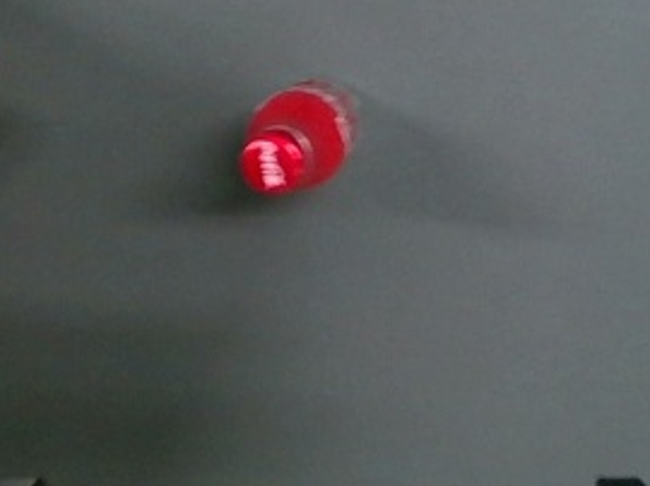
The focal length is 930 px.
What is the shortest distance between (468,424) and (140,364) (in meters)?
0.23

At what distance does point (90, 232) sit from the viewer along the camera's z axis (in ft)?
2.04

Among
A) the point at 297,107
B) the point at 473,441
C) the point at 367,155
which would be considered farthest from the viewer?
the point at 473,441

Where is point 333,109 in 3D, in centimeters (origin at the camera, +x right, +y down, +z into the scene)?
(0.5, -6.9, 47.4)

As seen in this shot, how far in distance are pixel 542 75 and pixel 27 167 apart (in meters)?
0.34

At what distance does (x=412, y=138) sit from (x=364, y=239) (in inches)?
2.88

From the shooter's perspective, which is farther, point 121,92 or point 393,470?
point 393,470

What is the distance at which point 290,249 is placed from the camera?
61.2 cm

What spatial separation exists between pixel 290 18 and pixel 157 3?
8.4 centimetres

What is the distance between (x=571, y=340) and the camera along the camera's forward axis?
611 millimetres

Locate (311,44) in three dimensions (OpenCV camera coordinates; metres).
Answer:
(-0.008, -0.126, 0.580)

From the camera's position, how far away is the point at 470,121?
0.58 metres

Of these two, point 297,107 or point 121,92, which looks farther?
point 121,92

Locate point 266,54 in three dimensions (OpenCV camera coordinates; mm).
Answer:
(-37, -120, 584)

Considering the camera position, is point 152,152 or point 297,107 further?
point 152,152

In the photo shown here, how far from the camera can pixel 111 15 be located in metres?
0.59

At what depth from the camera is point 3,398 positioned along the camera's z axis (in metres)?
0.66

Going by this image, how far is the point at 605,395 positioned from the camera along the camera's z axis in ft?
2.03

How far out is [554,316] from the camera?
608 millimetres

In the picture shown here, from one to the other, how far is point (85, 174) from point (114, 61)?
0.253ft

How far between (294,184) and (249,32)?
0.686 feet

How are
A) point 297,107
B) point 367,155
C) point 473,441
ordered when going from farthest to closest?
point 473,441
point 367,155
point 297,107

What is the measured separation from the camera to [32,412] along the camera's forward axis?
25.85 inches
